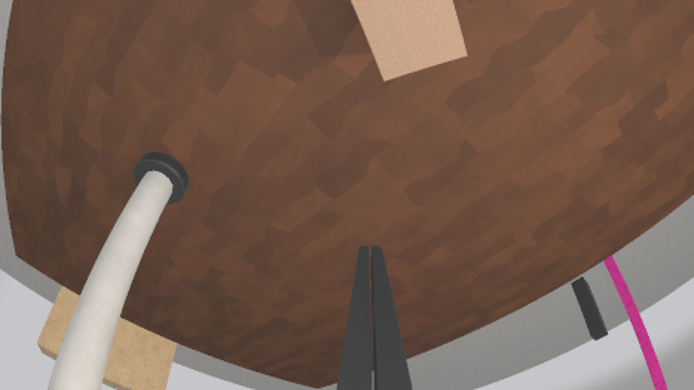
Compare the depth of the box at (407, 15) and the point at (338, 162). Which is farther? The point at (338, 162)
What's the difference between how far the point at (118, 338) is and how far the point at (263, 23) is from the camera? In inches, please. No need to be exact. Around 24 inches
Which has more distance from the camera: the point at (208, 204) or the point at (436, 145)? The point at (208, 204)
